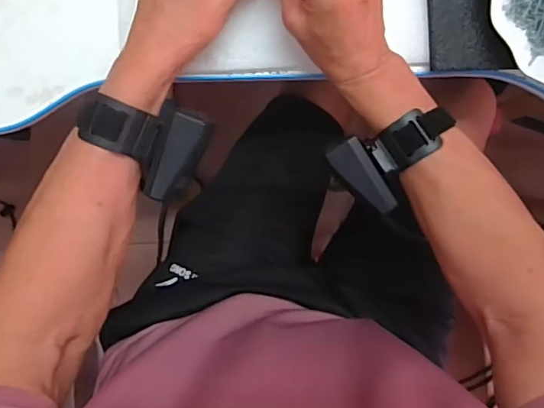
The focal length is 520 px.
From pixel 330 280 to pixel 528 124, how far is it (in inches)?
28.15

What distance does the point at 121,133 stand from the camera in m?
0.373

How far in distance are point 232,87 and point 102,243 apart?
2.249ft

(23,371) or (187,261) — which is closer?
(23,371)

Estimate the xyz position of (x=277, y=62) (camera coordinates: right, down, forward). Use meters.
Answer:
(0.005, -0.125, 0.442)

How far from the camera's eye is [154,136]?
1.258 feet

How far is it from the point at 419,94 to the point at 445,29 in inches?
3.16

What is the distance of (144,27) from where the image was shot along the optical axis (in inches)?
14.69

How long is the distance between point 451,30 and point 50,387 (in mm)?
410

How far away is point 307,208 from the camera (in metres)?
0.658

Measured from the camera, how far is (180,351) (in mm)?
432

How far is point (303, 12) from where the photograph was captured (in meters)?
0.373

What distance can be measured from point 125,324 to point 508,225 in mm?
383

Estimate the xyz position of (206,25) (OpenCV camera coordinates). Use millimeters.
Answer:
(-49, -134, 378)

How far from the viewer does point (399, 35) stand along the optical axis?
1.470ft

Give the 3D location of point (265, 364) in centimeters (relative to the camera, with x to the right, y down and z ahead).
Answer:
(-0.4, 12.3, 41.8)

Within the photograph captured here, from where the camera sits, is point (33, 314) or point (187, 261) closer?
point (33, 314)

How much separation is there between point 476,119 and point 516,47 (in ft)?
0.573

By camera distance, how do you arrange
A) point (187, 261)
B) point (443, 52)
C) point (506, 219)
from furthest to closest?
point (187, 261) > point (443, 52) > point (506, 219)

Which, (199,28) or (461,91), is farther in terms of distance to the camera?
(461,91)

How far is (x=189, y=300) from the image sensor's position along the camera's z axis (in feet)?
1.782

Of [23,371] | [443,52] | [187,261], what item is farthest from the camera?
[187,261]

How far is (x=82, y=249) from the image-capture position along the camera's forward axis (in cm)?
37.7
